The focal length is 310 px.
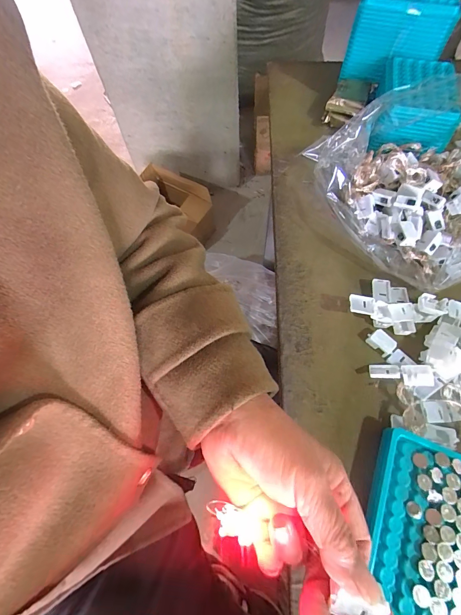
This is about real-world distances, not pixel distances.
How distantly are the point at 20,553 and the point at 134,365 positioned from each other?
0.408 feet

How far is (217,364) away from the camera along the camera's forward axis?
21.4 centimetres

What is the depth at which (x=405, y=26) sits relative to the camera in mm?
375

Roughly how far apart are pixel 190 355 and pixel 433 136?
41.0 centimetres

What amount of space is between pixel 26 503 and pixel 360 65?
60.6cm

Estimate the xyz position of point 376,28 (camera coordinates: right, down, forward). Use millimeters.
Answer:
(197, -376, 386)

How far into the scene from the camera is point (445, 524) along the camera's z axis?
0.247 m

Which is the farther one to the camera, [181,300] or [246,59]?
[246,59]

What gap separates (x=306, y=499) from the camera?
17.6 cm

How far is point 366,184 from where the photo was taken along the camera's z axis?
0.357 metres

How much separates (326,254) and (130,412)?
0.932ft

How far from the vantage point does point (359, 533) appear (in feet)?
0.657

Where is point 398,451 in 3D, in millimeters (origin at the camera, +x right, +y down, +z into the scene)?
(146, 124, 275)

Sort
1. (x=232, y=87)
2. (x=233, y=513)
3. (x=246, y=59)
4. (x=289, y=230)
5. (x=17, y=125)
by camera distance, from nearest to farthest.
1. (x=17, y=125)
2. (x=233, y=513)
3. (x=289, y=230)
4. (x=232, y=87)
5. (x=246, y=59)

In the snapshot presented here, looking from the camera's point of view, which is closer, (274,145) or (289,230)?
(289,230)

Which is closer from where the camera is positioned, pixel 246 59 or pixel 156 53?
pixel 156 53

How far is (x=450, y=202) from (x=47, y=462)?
44.0 cm

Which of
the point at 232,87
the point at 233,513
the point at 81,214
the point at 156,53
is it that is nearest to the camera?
the point at 81,214

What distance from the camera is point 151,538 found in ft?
1.162

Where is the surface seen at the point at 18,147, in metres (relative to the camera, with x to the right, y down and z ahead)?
(-0.099, -0.075, 0.138)

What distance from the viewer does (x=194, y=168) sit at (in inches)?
48.14

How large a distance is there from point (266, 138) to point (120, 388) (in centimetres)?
116.1

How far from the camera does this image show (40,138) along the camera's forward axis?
0.459 feet
